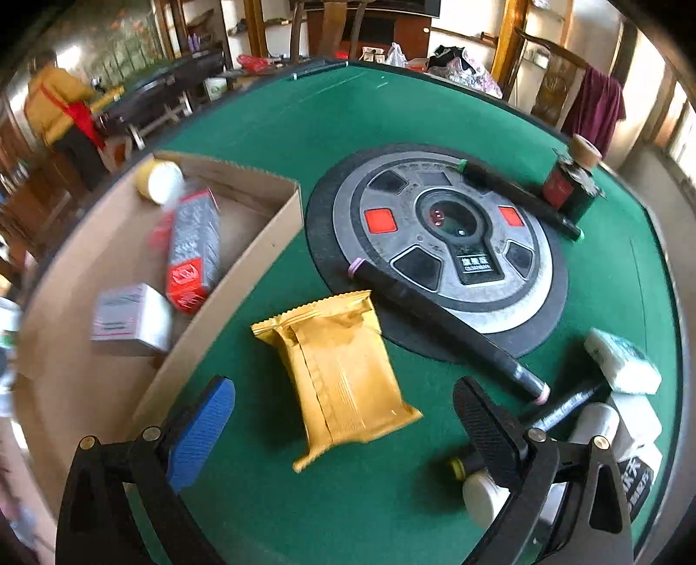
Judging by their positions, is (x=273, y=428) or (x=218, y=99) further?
(x=218, y=99)

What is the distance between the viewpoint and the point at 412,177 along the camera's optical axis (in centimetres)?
21.1

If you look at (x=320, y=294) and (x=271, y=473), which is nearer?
(x=271, y=473)

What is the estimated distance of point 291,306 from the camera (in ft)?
0.522

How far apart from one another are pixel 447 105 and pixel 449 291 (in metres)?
0.343

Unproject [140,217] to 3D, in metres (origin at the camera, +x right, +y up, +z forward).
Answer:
(-0.197, 0.080, 0.195)

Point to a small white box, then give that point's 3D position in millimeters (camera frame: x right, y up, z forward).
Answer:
(130, 319), at (-117, -11, 112)

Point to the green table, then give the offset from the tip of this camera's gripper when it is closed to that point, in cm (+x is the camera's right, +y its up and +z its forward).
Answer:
(304,113), offset (-5.1, 27.8, 15.3)

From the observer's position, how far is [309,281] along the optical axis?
0.166 m

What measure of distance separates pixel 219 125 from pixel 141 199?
16.3 centimetres

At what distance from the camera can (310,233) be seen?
0.184 m

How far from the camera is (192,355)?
129 millimetres

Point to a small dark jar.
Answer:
(565, 187)

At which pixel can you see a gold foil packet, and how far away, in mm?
(341,369), 119 mm

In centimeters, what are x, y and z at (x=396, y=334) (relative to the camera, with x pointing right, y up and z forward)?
(3.0, -2.0, 15.0)

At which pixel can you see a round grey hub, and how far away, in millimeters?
(443, 234), 183 millimeters

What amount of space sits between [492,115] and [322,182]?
34.5 centimetres

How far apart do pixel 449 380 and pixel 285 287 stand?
11.3 cm

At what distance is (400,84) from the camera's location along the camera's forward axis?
0.348 metres

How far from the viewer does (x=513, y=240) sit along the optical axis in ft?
0.595

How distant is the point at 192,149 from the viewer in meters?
0.258

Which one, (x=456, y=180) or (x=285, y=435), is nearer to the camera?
(x=285, y=435)
